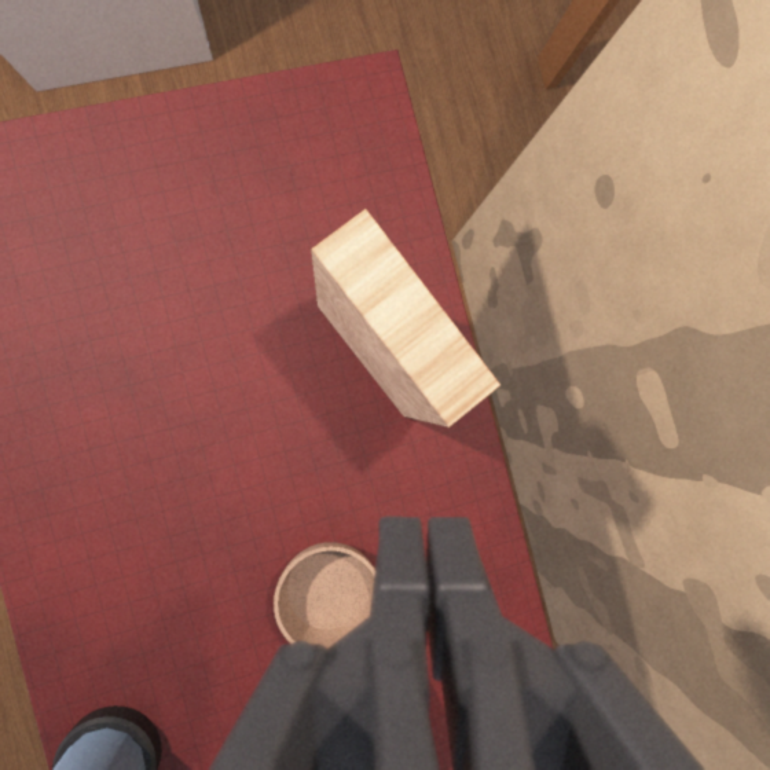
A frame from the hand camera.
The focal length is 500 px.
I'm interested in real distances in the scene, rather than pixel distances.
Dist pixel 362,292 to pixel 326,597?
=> 329 mm
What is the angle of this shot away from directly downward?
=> 7°
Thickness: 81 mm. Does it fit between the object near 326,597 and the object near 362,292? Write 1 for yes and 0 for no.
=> 1
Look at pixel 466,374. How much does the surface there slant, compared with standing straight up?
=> 90°
